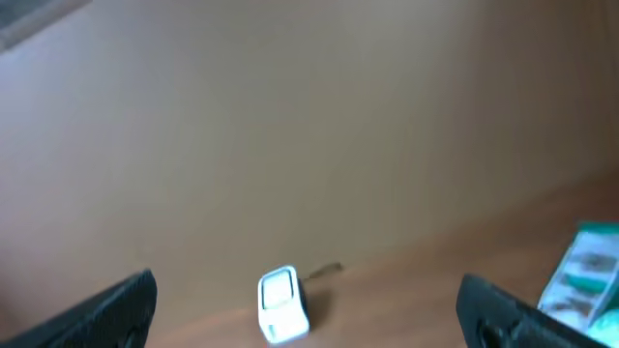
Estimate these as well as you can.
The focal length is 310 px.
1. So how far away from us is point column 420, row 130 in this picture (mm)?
Approximately 630 millimeters.
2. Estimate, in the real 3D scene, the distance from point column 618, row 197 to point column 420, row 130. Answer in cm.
Approximately 35.5 centimeters.
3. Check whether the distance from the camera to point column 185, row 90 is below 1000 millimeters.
Yes.
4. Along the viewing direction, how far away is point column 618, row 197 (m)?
Approximately 0.547 meters.
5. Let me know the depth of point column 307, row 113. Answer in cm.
Approximately 63.6 centimeters.
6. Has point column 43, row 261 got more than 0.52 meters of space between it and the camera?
Yes.
